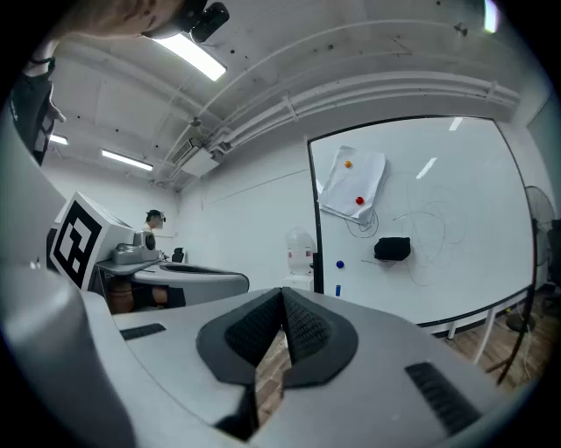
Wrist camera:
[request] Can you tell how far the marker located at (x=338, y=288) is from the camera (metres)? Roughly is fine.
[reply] 0.4 m from the camera.
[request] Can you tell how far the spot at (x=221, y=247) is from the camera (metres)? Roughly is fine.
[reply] 2.3 m from the camera.
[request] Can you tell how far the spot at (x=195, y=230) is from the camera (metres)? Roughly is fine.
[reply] 3.0 m from the camera.
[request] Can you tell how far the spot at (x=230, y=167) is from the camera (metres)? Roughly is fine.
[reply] 2.6 m from the camera.
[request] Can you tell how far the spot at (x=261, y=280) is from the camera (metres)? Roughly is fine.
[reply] 1.8 m from the camera.
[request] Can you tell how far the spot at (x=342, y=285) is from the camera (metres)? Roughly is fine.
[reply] 0.5 m from the camera.
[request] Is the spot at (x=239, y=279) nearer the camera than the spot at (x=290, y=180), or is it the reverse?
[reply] I'd say the spot at (x=239, y=279).
